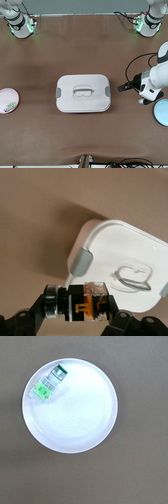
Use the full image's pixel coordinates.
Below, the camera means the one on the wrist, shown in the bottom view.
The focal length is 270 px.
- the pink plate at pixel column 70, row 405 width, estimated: 18.8cm
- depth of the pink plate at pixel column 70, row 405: 52.2cm
